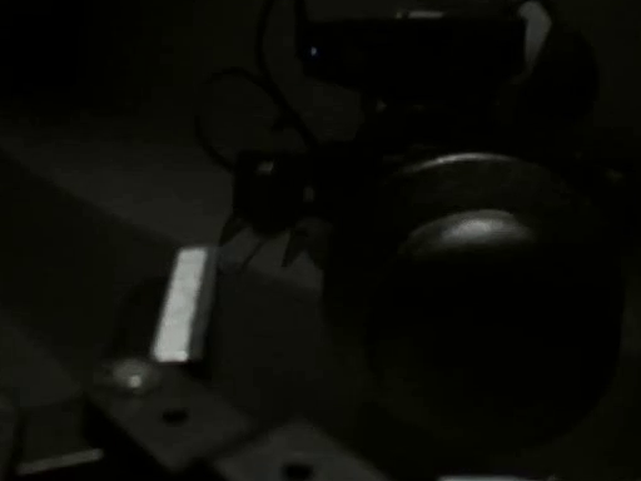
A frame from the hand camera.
1. Quick one: depth of the surface at (158, 420), in inches?
4 inches
2. The surface at (547, 188) is how far from the camera, in inches?
7 inches
3. Which is the closer of the two, the surface at (167, 318) or the surface at (248, 457)?
The surface at (248, 457)
4. Which lies at a shorter distance from the camera: the surface at (428, 223) or the surface at (238, 479)?
The surface at (238, 479)
5. In this picture, how far from the camera is the surface at (26, 450), in inches?
4 inches
6. Estimate the real-world distance between the surface at (248, 457) and the surface at (428, 223). In inches, please.
3 inches
7. Judging from the image, how far is the surface at (547, 188) from the surface at (167, 318), in inches?
3 inches
